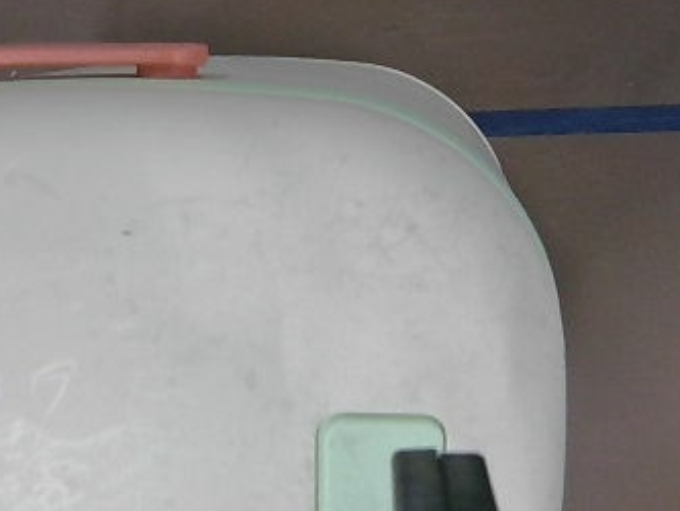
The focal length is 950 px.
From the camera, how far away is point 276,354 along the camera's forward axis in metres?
0.194

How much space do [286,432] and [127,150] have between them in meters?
0.066

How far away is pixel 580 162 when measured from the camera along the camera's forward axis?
36.0 cm

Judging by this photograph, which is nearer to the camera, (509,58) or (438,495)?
(438,495)

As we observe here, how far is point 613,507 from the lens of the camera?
399 millimetres

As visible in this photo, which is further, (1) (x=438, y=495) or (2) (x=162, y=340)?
(2) (x=162, y=340)

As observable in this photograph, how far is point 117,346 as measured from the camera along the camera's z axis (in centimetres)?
19.6

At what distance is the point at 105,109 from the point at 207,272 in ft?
0.137

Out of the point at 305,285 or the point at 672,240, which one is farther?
the point at 672,240

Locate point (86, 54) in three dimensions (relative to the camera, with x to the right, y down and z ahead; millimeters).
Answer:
(-62, -50, 233)

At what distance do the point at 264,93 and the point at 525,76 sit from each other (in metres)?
0.176

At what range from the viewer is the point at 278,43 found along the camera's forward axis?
1.177 ft

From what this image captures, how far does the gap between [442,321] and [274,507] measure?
0.053 metres

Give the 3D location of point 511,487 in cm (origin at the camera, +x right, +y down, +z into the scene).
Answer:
(3.6, 4.8, 20.2)

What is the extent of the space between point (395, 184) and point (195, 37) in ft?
0.648

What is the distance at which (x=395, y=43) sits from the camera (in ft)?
1.165

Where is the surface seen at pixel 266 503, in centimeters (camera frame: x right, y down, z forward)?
(-1.5, 5.1, 20.3)

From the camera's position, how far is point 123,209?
0.629 ft

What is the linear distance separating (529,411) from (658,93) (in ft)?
0.640

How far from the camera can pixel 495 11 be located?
0.348 metres

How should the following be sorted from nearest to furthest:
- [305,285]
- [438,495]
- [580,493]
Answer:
[438,495]
[305,285]
[580,493]

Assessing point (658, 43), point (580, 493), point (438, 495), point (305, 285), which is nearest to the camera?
point (438, 495)

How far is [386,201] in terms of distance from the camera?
188 millimetres
